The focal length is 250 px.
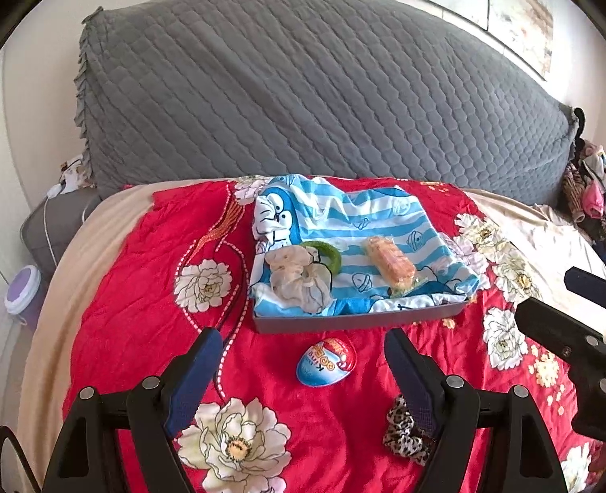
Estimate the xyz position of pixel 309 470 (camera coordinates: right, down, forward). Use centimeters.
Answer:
(0.6, 21.9, 17.2)

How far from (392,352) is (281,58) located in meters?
0.645

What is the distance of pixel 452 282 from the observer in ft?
1.023

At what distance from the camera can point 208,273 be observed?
1.153 ft

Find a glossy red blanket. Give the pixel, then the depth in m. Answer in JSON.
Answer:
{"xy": [156, 310], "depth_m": 0.290}

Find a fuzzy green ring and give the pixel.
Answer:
[330, 256]

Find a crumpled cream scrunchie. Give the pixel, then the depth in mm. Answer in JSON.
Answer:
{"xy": [297, 278], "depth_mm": 278}

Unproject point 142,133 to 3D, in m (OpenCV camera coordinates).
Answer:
(-0.421, -0.305, 0.509)

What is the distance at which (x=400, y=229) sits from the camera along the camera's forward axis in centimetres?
44.5

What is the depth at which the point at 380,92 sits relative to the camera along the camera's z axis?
1.825ft

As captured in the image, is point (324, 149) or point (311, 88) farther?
point (324, 149)

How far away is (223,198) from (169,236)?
0.492ft

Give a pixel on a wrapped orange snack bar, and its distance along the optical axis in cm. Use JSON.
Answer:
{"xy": [390, 264], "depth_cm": 31.4}

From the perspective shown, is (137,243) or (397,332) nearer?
(397,332)

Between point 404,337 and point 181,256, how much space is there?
1.151 ft

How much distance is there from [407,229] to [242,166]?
0.437 metres

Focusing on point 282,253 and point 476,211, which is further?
point 476,211

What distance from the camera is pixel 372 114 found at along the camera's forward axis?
0.590m

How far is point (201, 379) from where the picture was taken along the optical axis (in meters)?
0.084

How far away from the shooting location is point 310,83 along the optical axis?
1.740 feet

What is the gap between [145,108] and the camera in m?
0.475
